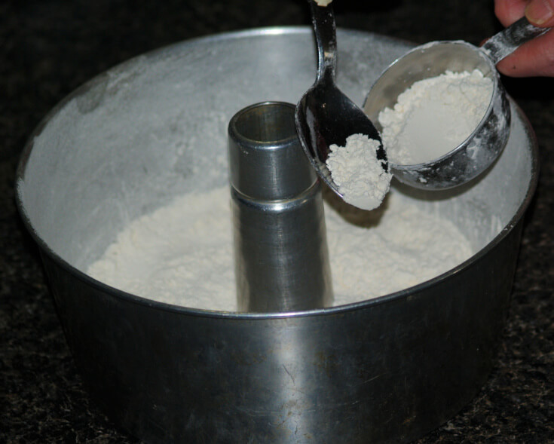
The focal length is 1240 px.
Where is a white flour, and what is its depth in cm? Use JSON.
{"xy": [205, 252], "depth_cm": 63.5}
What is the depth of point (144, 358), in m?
0.501
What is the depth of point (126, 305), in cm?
48.8
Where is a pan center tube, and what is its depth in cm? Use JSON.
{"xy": [275, 215], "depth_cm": 54.5}
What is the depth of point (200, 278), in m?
0.613
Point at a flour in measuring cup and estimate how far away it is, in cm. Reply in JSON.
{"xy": [434, 116], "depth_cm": 57.3}
